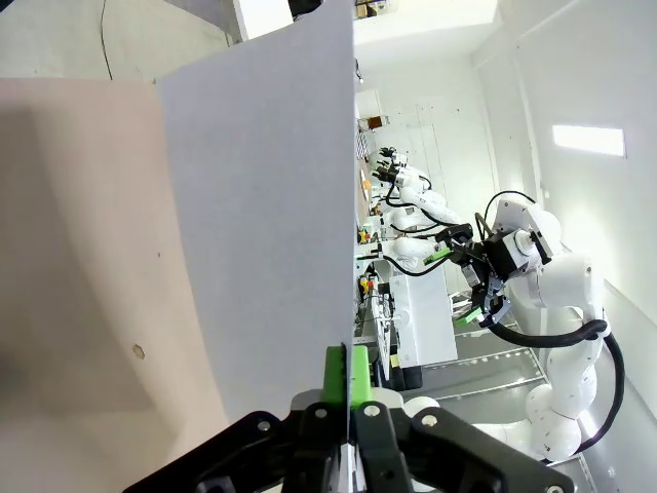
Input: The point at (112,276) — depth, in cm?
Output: 26.9 cm from the camera.
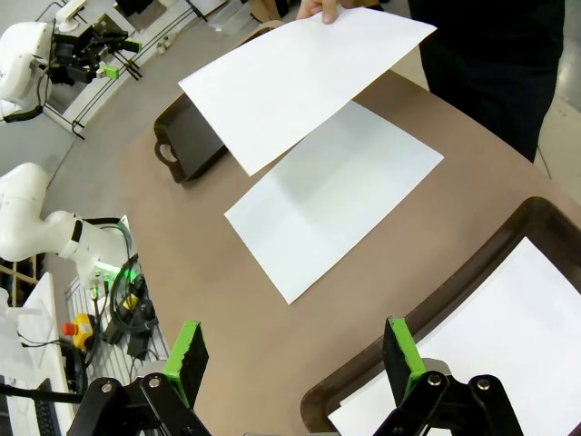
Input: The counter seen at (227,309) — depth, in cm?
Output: 47.5 cm from the camera.
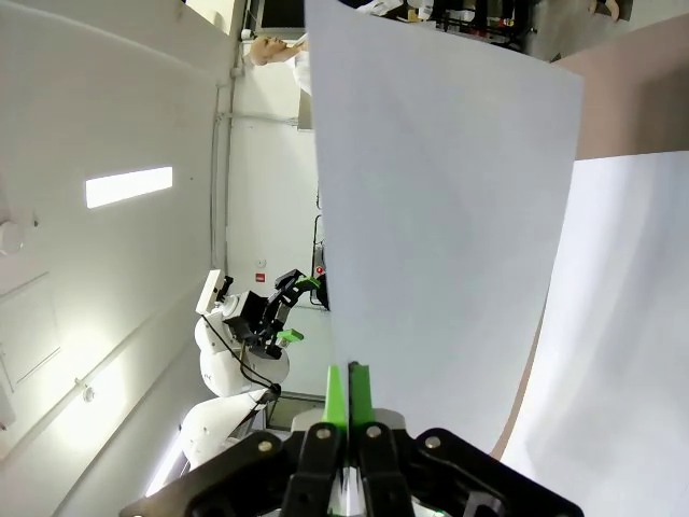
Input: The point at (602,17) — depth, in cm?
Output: 120.3 cm from the camera.
